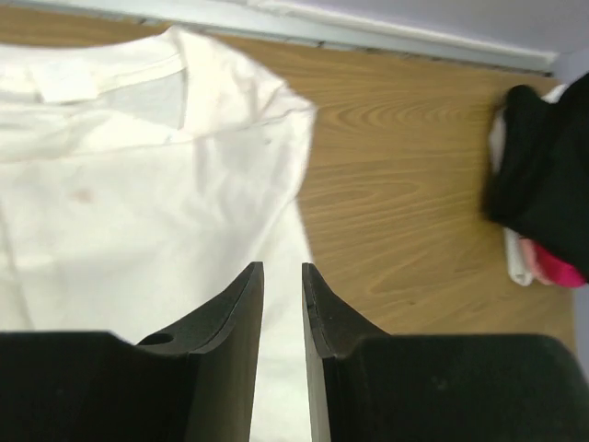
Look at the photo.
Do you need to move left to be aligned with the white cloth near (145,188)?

Yes.

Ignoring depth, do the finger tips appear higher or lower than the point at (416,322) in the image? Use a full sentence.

In the image, the finger tips appear higher than the point at (416,322).

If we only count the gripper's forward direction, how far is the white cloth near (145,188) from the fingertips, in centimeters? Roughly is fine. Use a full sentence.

Moving straight along its axis, the tool tip reaches the level of the white cloth near (145,188) after 10 centimeters.

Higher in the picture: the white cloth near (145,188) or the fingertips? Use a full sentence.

In the picture, the white cloth near (145,188) appears higher than the fingertips.

